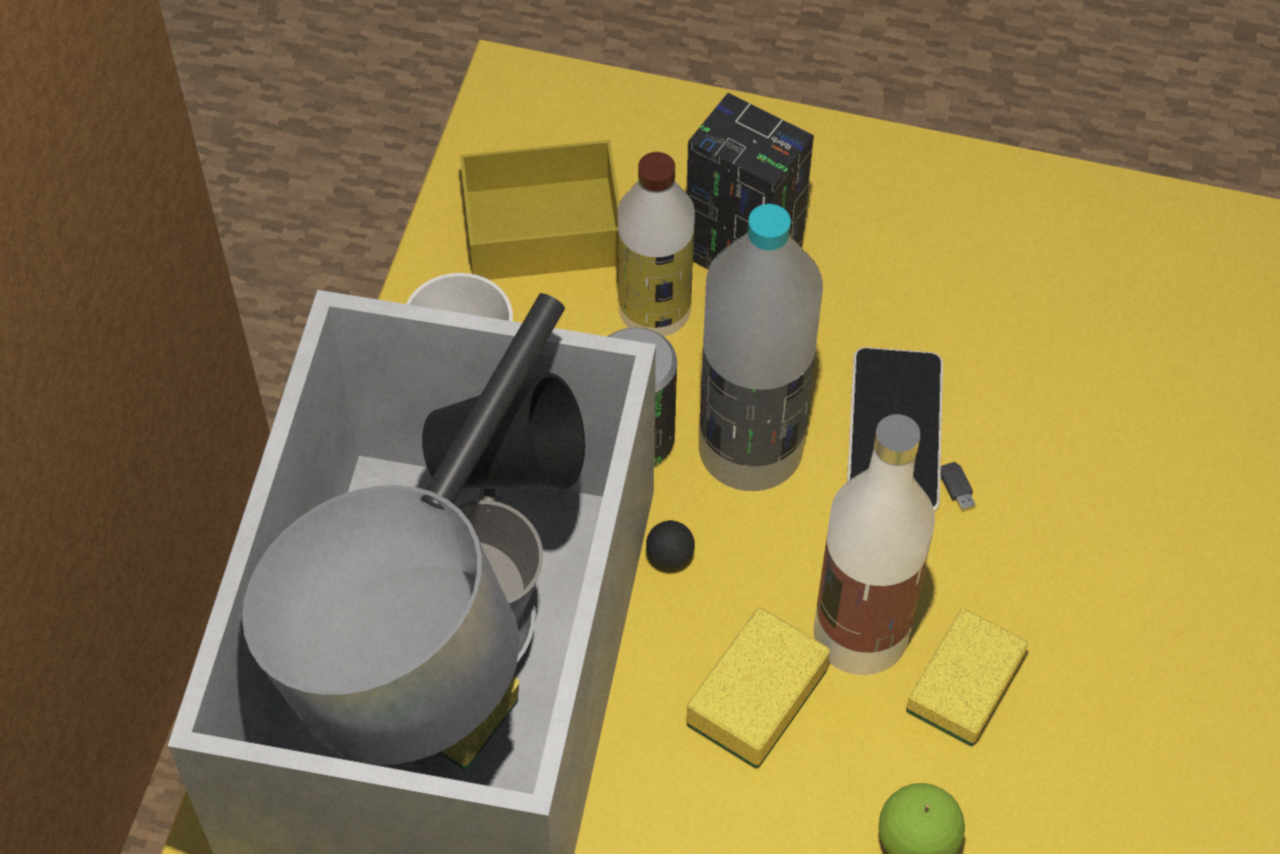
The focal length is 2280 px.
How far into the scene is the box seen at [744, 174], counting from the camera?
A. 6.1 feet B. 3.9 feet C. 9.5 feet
A.
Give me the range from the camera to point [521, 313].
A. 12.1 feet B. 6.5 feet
B.
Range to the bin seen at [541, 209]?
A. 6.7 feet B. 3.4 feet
A.
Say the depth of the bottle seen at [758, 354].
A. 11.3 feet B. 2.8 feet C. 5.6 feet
C.
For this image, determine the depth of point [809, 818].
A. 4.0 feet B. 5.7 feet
B.
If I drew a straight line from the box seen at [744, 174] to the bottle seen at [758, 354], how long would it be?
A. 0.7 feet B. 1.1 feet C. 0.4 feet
A.
